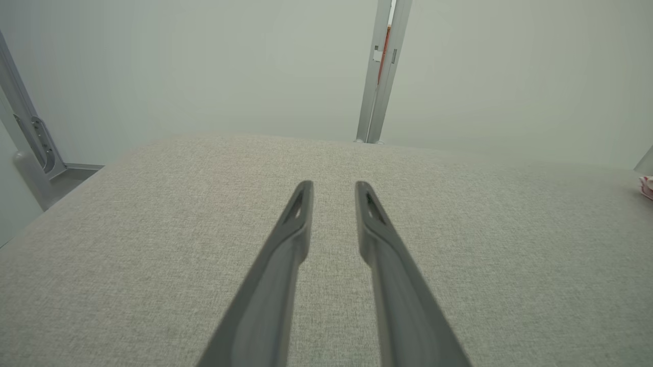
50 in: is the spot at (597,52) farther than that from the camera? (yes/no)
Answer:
no
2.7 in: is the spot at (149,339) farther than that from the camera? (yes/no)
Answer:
yes
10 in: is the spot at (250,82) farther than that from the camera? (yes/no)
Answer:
yes
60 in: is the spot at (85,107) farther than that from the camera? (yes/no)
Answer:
no
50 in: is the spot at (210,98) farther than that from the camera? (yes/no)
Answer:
no
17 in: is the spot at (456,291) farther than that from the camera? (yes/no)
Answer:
no
